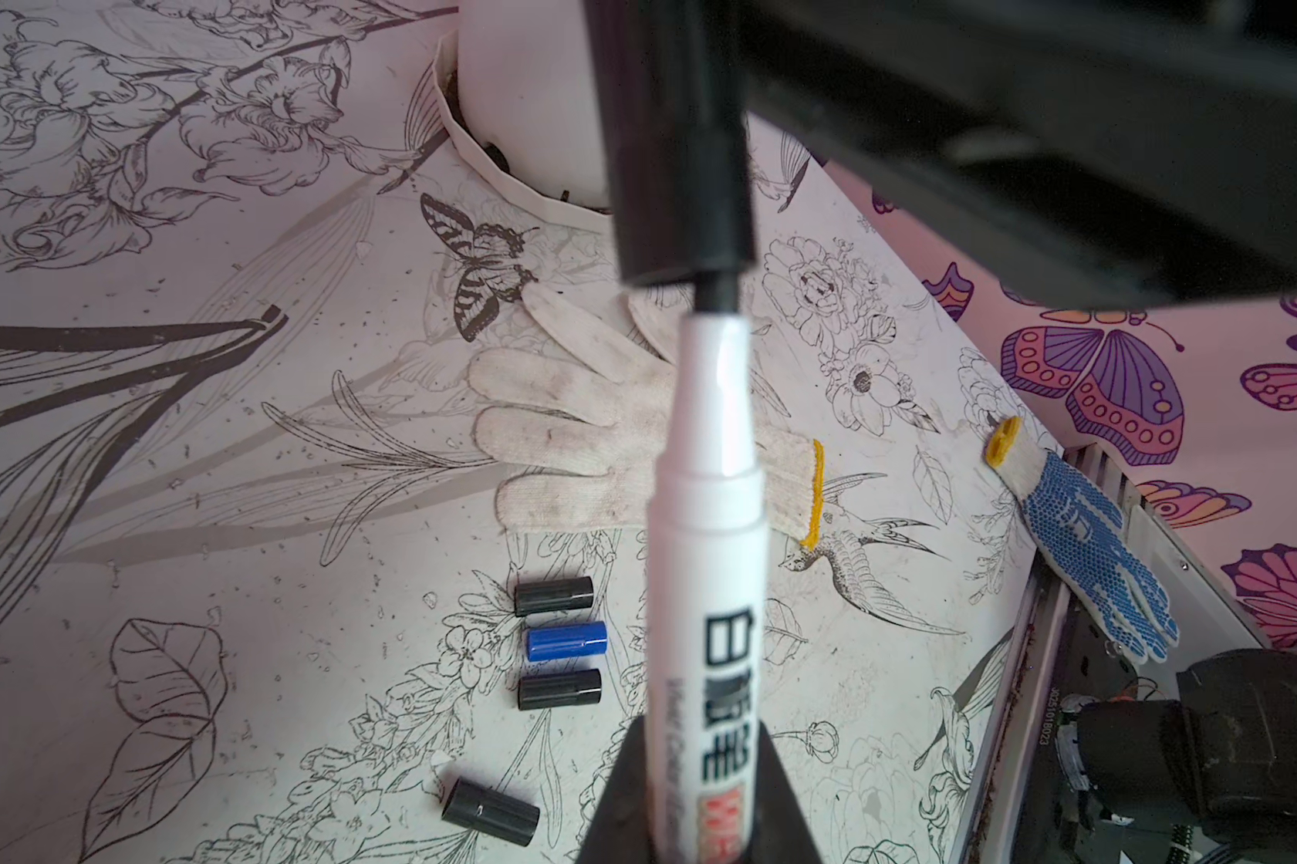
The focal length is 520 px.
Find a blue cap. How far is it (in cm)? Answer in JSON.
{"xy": [567, 641], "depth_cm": 22.9}
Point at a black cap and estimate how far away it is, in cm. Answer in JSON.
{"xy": [474, 808], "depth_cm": 19.4}
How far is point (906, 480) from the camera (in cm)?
38.9
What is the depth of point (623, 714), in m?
0.241
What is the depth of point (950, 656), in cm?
34.4
